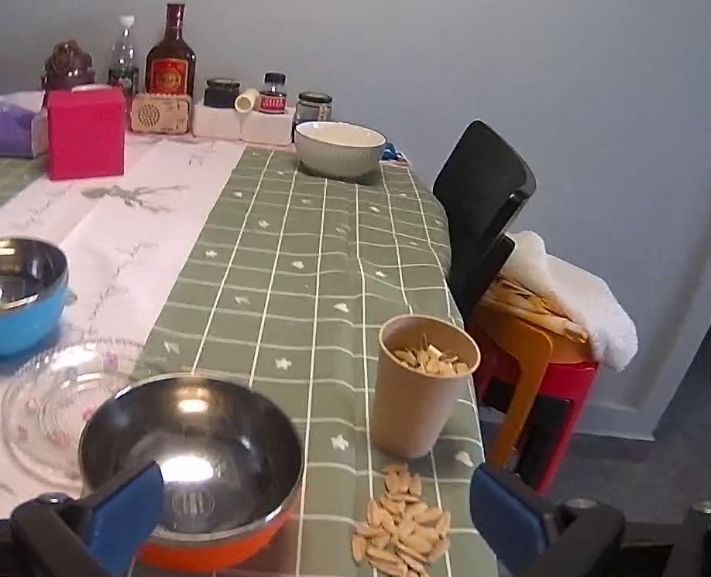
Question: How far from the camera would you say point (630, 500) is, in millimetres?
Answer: About 1403 millimetres

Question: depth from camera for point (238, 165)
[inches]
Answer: About 36.6 inches

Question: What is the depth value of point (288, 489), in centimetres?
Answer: About 30.6 centimetres

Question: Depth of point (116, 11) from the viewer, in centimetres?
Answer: About 101.4 centimetres

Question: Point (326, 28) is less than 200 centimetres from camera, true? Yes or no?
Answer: Yes

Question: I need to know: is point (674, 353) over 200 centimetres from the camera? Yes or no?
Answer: No

